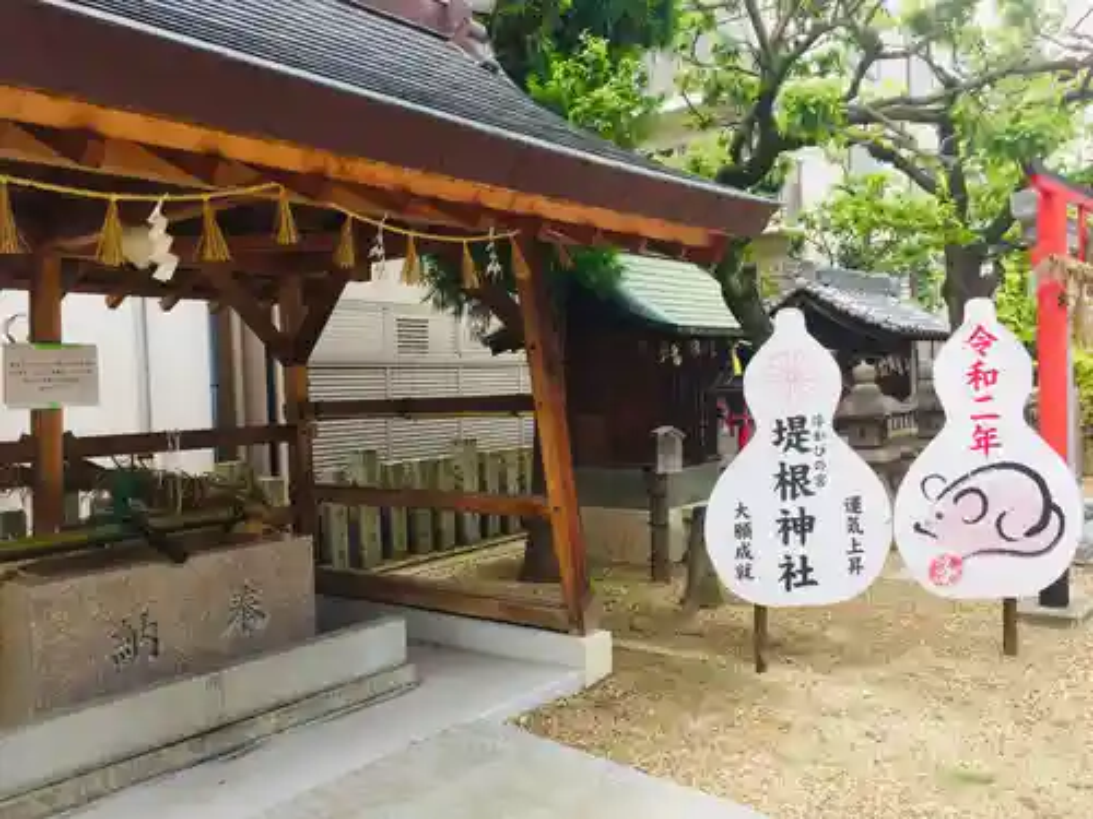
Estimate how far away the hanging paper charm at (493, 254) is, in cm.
637.5
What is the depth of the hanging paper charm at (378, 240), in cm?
570.7
